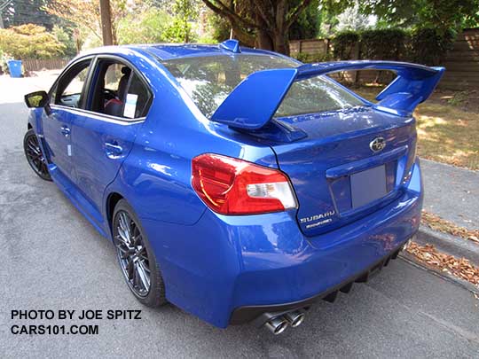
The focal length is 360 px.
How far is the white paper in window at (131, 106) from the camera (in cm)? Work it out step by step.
Edge pixels: (132, 94), (128, 117)
True span ≈ 16.4 cm
Span in pixels = √((132 − 128)² + (117 − 94)²) = 23 px
Distance from the camera = focal length × true span ÷ span in pixels = 360 × 16.4 ÷ 23 = 256.7 cm
